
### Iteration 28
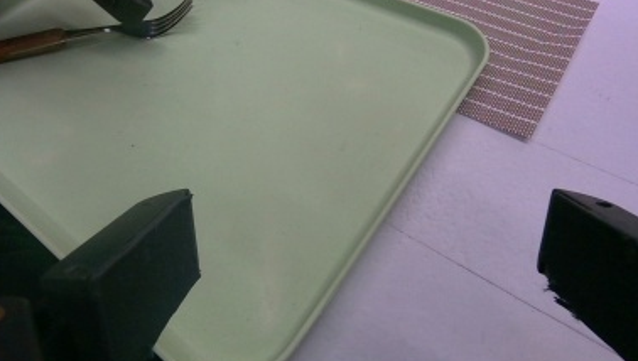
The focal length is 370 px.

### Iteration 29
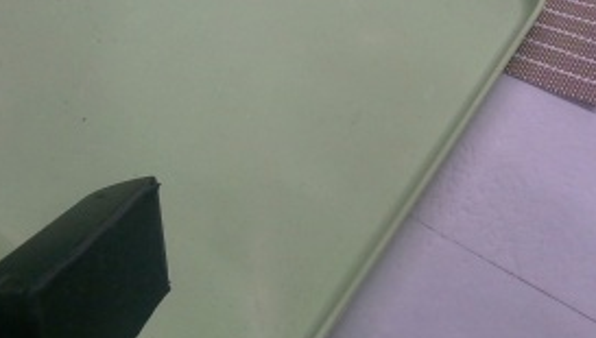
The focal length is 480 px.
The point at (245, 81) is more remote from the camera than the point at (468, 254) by 5.9 cm.
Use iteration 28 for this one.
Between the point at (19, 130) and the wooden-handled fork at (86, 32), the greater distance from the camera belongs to the wooden-handled fork at (86, 32).
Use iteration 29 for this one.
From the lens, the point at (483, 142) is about 20.3 cm away.
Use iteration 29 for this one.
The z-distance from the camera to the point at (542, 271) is 17.3 cm.
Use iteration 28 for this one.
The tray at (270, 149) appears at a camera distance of 22.5 cm.
